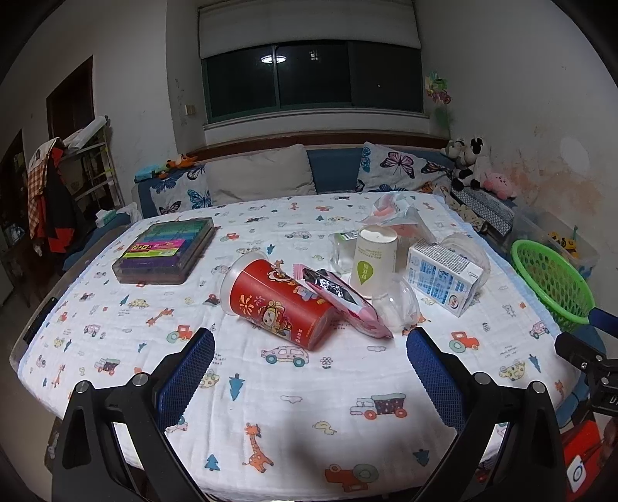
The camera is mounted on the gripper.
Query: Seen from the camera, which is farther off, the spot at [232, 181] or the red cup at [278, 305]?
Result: the spot at [232, 181]
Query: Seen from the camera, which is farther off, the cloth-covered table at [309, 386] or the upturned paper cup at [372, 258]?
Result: the upturned paper cup
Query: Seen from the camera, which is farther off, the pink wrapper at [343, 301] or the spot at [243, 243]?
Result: the spot at [243, 243]
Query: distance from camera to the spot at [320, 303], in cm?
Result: 24.8 cm
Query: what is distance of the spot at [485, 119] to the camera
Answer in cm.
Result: 100.5 cm
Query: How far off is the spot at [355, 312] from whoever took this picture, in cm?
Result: 22.7 cm
